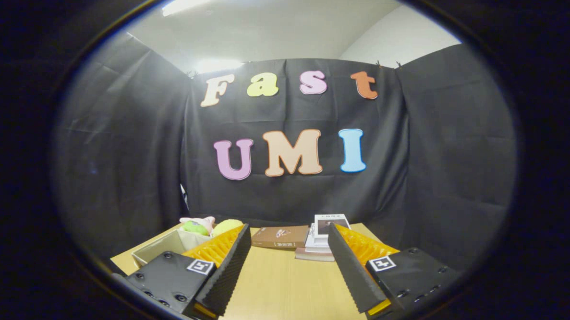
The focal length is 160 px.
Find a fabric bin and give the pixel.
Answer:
[164,246]

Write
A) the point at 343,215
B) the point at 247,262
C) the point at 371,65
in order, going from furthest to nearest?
the point at 371,65
the point at 343,215
the point at 247,262

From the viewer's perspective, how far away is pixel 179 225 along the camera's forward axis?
0.755m

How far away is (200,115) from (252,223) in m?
1.025

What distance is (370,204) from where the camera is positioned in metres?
0.856

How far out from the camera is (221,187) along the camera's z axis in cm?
105.4

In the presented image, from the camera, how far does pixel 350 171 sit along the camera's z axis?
3.010ft

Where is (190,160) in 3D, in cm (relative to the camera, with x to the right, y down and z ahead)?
(-72.1, 0.1, 105.6)

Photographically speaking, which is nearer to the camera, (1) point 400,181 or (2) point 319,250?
(2) point 319,250

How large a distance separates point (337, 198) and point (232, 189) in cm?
71.0

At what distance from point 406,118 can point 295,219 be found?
3.533 feet

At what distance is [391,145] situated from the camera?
807 millimetres

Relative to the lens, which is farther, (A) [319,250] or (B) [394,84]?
(B) [394,84]

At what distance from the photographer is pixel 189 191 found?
3.402ft

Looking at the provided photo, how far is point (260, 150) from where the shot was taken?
1.015 meters

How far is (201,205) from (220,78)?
3.915 ft

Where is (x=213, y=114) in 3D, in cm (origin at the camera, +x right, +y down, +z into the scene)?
(-54.1, -40.1, 107.0)

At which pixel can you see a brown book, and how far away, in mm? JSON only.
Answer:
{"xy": [280, 237], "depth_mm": 623}

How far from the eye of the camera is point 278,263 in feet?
1.597

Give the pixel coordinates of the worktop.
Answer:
(287, 285)
